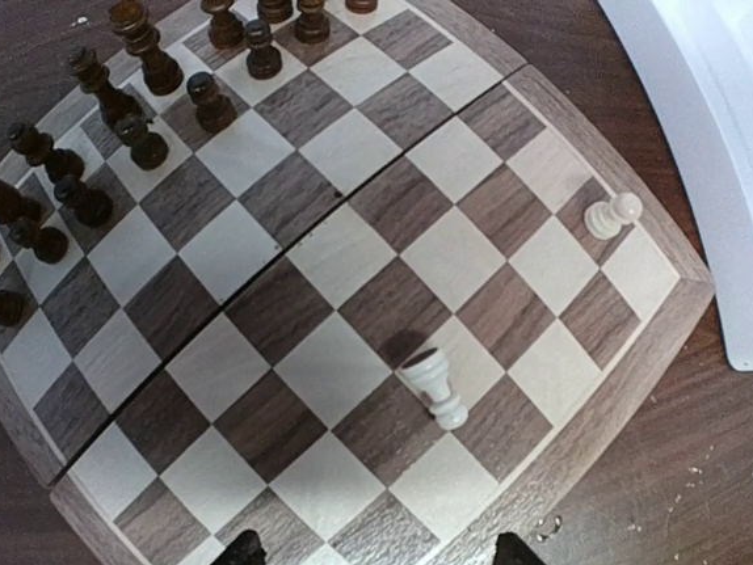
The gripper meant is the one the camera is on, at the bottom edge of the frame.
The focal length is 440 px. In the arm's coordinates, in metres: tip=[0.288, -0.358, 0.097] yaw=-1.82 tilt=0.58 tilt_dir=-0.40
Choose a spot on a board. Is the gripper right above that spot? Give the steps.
Board: pixel (203, 389)
Spot straight below the gripper: (365, 498)
Gap right in the picture ≈ -0.059 m
Gap up in the picture ≈ 0.039 m
Picture right, in the arm's axes = (cos(yaw), sin(yaw)) = (cos(-1.82), sin(-1.82)) = (-0.247, -0.969)
Picture up, in the arm's axes = (-sin(yaw), cos(yaw)) = (0.969, -0.247)
Move = gap right · picture right + gap up · picture up = -0.059 · (-0.247, -0.969) + 0.039 · (0.969, -0.247) = (0.052, 0.048) m
Target = tip + move = (0.288, -0.358) + (0.052, 0.048) = (0.340, -0.310) m
Length of the move = √(0.052² + 0.048²) = 0.071 m
Lined up (within 0.02 m)? 0.071 ≥ 0.02, so no
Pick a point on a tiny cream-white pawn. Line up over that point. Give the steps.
Tiny cream-white pawn: pixel (606, 216)
Spot straight below the gripper: (365, 498)
Gap right in the picture ≈ 0.094 m
Gap up in the picture ≈ 0.105 m
Picture right, in the arm's axes = (cos(yaw), sin(yaw)) = (cos(-1.82), sin(-1.82)) = (-0.247, -0.969)
Picture up, in the arm's axes = (-sin(yaw), cos(yaw)) = (0.969, -0.247)
Move = gap right · picture right + gap up · picture up = 0.094 · (-0.247, -0.969) + 0.105 · (0.969, -0.247) = (0.079, -0.117) m
Target = tip + move = (0.288, -0.358) + (0.079, -0.117) = (0.367, -0.475) m
Length of the move = √(0.079² + (-0.117)²) = 0.141 m
Lined up before the move (within 0.02 m)? 0.141 ≥ 0.02, so no
